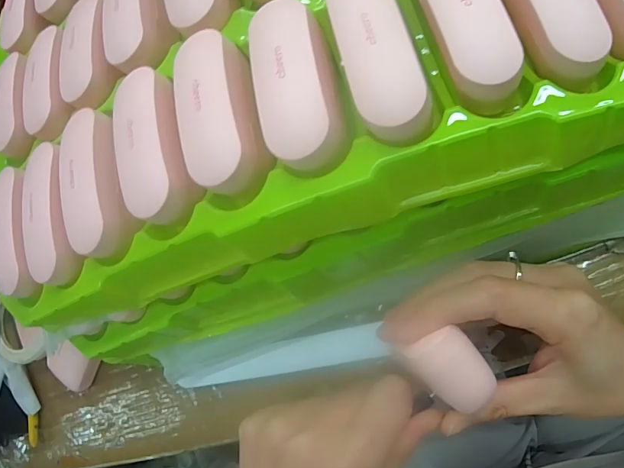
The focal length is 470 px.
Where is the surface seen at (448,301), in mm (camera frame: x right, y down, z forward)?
(49, 24, 163)

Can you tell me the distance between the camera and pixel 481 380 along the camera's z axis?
16.3cm

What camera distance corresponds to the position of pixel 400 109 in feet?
0.438

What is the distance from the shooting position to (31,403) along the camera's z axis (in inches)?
12.82

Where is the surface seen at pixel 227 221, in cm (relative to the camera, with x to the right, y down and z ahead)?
(-2.9, -0.5, 16.1)

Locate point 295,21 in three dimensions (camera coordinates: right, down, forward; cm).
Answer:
(-0.7, -7.2, 14.8)

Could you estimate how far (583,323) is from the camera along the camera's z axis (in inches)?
6.11

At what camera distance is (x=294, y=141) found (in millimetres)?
143

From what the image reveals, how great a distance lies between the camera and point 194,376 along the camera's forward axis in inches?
10.55

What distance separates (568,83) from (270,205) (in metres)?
0.106

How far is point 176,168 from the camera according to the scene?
0.527ft

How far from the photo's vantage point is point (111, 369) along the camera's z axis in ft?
1.021

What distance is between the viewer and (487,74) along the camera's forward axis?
12.7 centimetres
